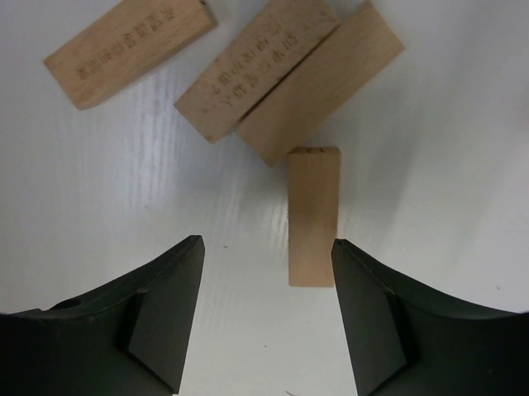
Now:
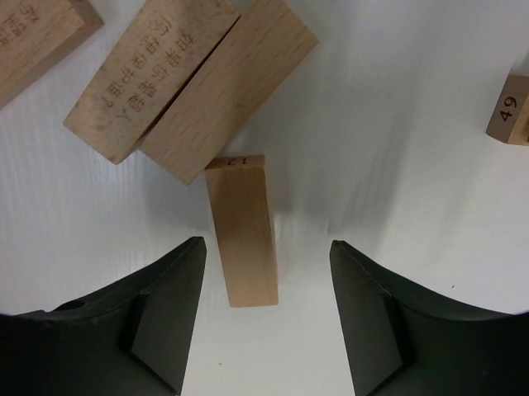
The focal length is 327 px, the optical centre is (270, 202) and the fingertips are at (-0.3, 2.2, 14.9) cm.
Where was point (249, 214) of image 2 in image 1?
[320, 199]
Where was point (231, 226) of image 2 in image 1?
[302, 209]
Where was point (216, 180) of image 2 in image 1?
[296, 164]
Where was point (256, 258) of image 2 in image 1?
[320, 241]
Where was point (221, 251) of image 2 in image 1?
[289, 232]
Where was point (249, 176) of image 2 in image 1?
[325, 164]
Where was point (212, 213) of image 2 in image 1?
[288, 195]
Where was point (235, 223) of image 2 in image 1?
[307, 206]
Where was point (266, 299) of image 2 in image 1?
[324, 281]
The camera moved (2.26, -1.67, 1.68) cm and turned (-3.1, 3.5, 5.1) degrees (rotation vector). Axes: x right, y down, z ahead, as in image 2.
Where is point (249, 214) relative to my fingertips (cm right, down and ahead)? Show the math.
In image 1: (320, 199)
Lens distortion: small
Corrected for the turn = (320, 199) rotated by (3.1, -3.5, -5.1) degrees = (299, 178)
Parallax in x = 299 - 249 = 50 px
Pixels from centre = 299 - 270 = 29 px
Depth = (focal length × move right - pixels from centre × move ahead) / parallax = (327 × 2.26 - 29 × 1.68) / 50 = (739.02 - 48.72) / 50 = 690.3 / 50 = 13.8 cm
Right of the camera = (x - centre x) × depth / focal length = (249 - 270) × 13.8 / 327 = -0.9 cm
Down from the camera = (y - centre y) × depth / focal length = (214 - 202) × 13.8 / 327 = 0.5 cm
Offset = (right, down, depth) - fingertips = (-0.9, 0.5, 13.8) - (-0.3, 2.2, 14.9) = (-0.6, -1.7, -1.1) cm
Between the fingers? no
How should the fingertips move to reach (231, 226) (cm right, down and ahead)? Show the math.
In image 1: (302, 209)
Lens distortion: small
Corrected for the turn = (302, 209) rotated by (3.1, -3.5, -5.1) degrees = (282, 189)
Parallax in x = 282 - 231 = 51 px
Pixels from centre = 282 - 270 = 12 px
Depth = (focal length × move right - pixels from centre × move ahead) / parallax = (327 × 2.26 - 12 × 1.68) / 51 = (739.02 - 20.16) / 51 = 718.86 / 51 = 14.1 cm
Right of the camera = (x - centre x) × depth / focal length = (231 - 270) × 14.1 / 327 = -1.7 cm
Down from the camera = (y - centre y) × depth / focal length = (226 - 202) × 14.1 / 327 = 1.0 cm
Offset = (right, down, depth) - fingertips = (-1.7, 1.0, 14.1) - (-0.3, 2.2, 14.9) = (-1.4, -1.2, -0.8) cm
Between the fingers? maybe
